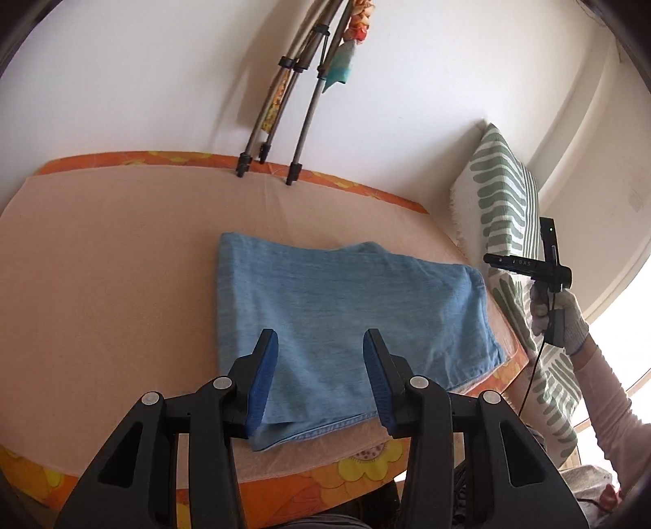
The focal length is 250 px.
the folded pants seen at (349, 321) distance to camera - 30.0 centimeters.
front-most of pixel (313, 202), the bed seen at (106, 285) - The bed seen at (106, 285).
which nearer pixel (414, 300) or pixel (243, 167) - Pixel (414, 300).
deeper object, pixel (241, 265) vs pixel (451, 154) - Pixel (451, 154).
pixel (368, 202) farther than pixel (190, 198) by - 27.0 centimeters.
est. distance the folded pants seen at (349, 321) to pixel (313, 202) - 31.0 centimeters.
